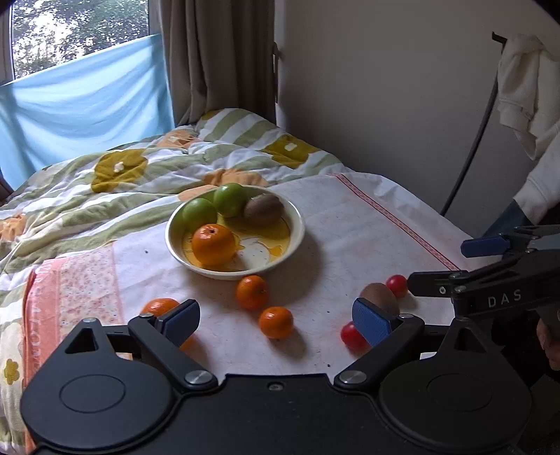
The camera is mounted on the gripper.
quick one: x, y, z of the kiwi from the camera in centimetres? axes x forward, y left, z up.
(38.3, 1.8, 4.9)

